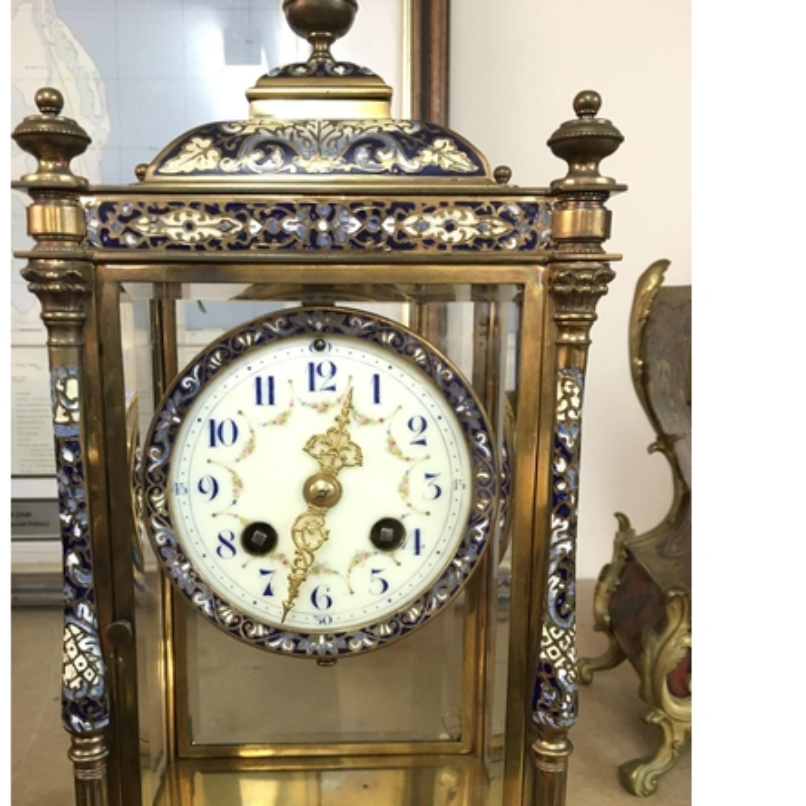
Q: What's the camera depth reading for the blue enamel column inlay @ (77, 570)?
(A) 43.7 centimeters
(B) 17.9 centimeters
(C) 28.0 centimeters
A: (A)
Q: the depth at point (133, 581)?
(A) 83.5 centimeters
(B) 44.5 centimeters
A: (B)
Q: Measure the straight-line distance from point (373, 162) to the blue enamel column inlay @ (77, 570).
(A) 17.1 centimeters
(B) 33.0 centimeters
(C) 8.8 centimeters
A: (A)
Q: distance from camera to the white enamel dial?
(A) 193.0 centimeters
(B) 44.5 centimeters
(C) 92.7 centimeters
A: (B)
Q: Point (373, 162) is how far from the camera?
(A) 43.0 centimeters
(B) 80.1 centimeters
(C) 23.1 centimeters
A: (A)
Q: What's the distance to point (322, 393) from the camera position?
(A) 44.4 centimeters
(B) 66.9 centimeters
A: (A)
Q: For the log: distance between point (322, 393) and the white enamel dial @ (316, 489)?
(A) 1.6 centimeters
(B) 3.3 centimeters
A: (B)
